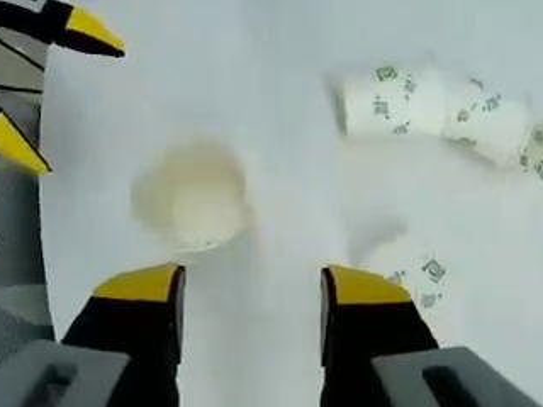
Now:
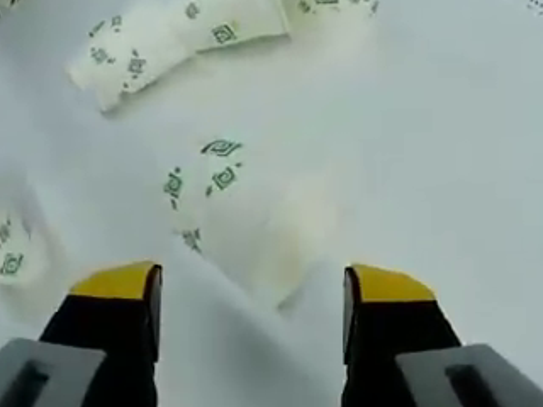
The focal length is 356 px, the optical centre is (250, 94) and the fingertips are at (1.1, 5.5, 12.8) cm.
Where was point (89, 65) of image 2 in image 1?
[366, 106]
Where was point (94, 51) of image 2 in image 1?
[378, 100]
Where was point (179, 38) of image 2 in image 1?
[442, 128]
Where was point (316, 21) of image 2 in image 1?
[521, 172]
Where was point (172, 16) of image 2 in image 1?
[450, 111]
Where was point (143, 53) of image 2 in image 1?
[411, 125]
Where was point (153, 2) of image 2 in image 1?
[444, 90]
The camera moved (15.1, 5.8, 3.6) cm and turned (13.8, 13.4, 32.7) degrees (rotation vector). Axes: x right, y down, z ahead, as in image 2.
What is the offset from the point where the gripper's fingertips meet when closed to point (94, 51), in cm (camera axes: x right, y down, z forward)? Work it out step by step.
Match in image 1: (378, 100)
Lens distortion: too large to triangulate
Depth by eye ~ 23.3 cm
Right of the camera ~ -11.0 cm
Down from the camera ~ -3.1 cm
Offset = (right, down, depth) - fingertips = (-11.0, -3.1, 23.3) - (1.1, 5.5, 12.8) = (-12.1, -8.6, 10.5) cm
Would the fingertips close on that exact spot? no
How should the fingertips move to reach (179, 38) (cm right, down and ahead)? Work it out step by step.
Match in image 1: (442, 128)
Lens distortion: too large to triangulate
Depth by eye ~ 24.4 cm
Right of the camera ~ -5.0 cm
Down from the camera ~ -4.0 cm
Offset = (right, down, depth) - fingertips = (-5.0, -4.0, 24.4) - (1.1, 5.5, 12.8) = (-6.1, -9.5, 11.6) cm
Would the fingertips close on that exact spot? no
